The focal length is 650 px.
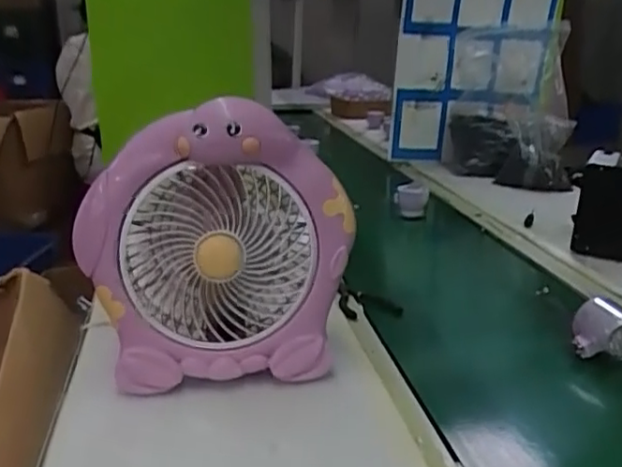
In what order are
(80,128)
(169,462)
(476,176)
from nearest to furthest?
(169,462) → (476,176) → (80,128)

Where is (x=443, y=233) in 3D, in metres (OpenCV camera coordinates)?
(0.299, 0.001, 1.459)

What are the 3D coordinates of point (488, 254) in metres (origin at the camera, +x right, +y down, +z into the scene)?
(0.398, 0.047, 1.454)

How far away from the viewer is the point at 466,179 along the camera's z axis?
1431 millimetres

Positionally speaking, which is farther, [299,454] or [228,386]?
[228,386]

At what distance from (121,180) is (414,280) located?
33.74 inches

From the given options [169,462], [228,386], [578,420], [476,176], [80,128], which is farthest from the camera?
[80,128]

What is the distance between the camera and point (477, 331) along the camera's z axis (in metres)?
1.600

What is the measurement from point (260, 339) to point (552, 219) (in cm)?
84.8

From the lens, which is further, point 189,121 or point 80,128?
point 80,128

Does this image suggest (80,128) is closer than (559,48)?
No

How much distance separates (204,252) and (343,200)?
0.143m

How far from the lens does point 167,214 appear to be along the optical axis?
0.630m

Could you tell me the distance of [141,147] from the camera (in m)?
0.610

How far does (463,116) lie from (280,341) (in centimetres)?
104.2

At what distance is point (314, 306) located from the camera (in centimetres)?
63.2

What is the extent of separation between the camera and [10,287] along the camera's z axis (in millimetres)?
945

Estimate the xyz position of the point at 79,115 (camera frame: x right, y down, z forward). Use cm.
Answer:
(-95.3, -48.3, 264.2)

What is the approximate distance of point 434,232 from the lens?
4.824 feet

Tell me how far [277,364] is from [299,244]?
12.1 centimetres

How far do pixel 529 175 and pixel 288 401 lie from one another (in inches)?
36.44

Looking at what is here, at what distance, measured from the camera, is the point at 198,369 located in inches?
25.11

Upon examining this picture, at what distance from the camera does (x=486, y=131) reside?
5.087ft
